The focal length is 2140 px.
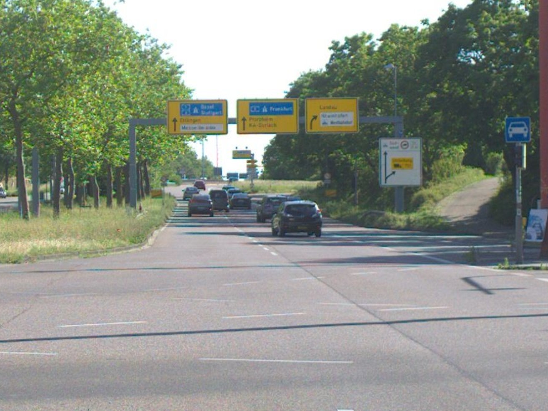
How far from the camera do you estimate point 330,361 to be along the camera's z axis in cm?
2011

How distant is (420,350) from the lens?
21.8 m

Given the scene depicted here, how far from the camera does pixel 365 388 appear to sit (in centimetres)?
1738

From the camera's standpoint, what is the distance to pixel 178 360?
66.5 feet

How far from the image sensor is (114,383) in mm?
17790

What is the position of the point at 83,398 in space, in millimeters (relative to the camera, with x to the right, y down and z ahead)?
(-1457, 1473, 16338)

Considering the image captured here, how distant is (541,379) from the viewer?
1879 cm

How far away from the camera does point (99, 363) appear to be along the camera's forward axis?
64.7 ft

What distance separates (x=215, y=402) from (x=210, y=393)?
83 centimetres

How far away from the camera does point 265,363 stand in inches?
785

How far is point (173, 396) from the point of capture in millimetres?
16693

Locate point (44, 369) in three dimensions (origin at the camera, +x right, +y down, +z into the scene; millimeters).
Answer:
(-2044, 1452, 18977)

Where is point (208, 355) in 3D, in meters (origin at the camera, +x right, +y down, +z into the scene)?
(-0.63, 1.44, 20.66)
